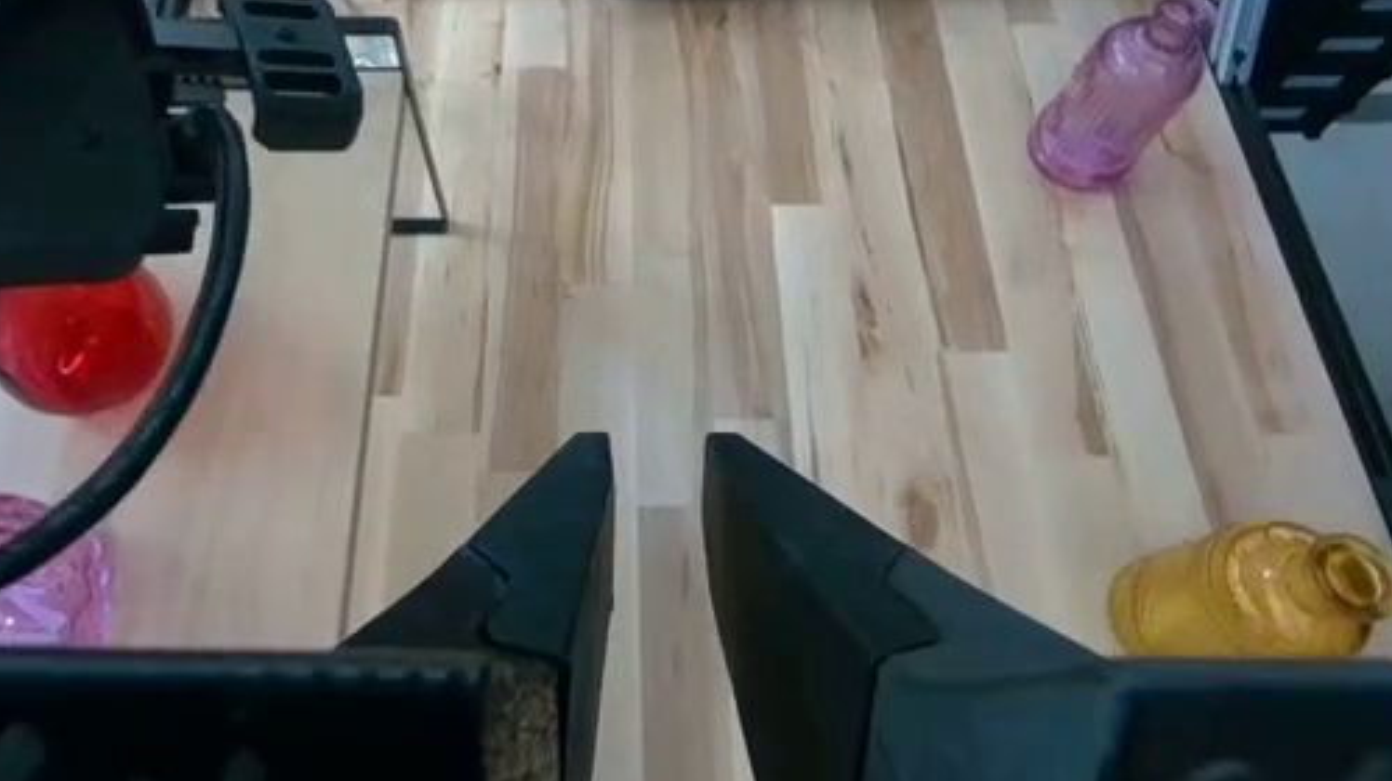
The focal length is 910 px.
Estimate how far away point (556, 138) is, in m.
0.605
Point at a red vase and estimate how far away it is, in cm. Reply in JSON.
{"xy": [73, 338], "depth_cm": 33.2}
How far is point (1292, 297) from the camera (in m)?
0.546
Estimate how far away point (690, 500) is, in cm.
49.5
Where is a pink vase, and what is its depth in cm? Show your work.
Position in the image: (1142, 71)
Edges: (1086, 54), (1168, 121)
Size in pixels = √((1168 - 1086)² + (121 - 54)²) = 106 px
Real size ≈ 6.1 cm
Depth = focal length · real size / size in pixels = 910 · 6.1 / 106 = 52.4 cm
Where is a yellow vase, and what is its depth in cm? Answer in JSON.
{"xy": [1270, 589], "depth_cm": 37.3}
